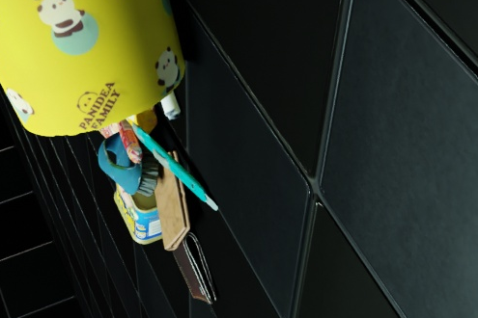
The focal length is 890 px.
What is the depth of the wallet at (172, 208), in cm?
112.0
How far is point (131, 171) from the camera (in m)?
1.134
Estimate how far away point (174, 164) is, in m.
1.042
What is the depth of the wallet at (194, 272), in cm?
117.6
